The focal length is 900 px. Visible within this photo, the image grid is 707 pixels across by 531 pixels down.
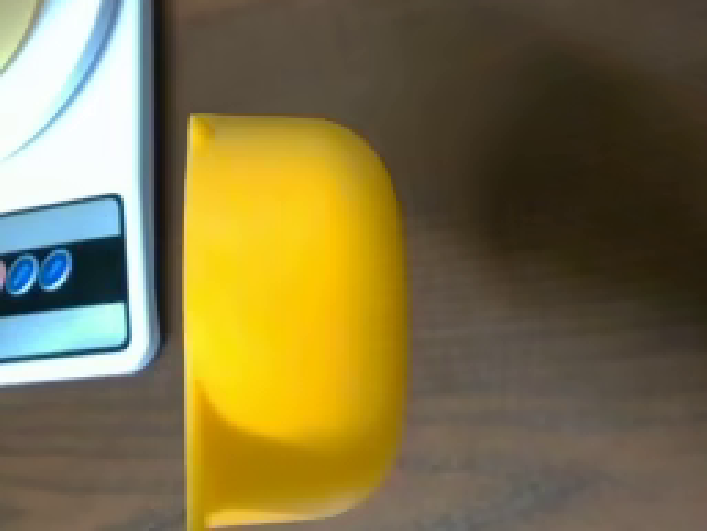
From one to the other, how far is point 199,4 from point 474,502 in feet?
0.680

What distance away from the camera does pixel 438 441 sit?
0.276 m

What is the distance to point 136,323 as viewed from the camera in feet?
0.962

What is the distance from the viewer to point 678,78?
291mm

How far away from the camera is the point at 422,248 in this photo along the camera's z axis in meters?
0.295

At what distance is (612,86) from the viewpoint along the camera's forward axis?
295 millimetres

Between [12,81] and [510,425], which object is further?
[12,81]

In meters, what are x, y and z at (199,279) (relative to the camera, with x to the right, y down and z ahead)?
(-0.017, 0.001, 0.096)

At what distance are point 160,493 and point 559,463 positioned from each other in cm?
12.6

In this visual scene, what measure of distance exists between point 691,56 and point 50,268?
0.700 ft

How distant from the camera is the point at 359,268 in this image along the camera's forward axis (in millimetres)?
104

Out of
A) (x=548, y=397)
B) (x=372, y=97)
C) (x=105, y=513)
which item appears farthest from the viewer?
(x=372, y=97)

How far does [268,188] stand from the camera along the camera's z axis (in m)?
0.105

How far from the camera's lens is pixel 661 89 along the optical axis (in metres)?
0.291

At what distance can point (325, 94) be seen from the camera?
318 millimetres

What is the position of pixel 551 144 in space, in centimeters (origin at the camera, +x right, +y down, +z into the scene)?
(5.9, -3.7, 29.5)

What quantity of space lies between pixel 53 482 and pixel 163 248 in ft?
0.305

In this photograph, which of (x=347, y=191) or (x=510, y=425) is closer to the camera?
(x=347, y=191)

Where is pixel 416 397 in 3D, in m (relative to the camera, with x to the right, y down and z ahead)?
(0.018, 0.041, 0.281)

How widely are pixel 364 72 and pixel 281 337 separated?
0.232 metres

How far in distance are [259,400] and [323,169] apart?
0.099 ft

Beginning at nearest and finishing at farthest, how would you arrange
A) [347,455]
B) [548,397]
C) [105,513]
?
[347,455] < [548,397] < [105,513]

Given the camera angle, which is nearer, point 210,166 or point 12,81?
point 210,166
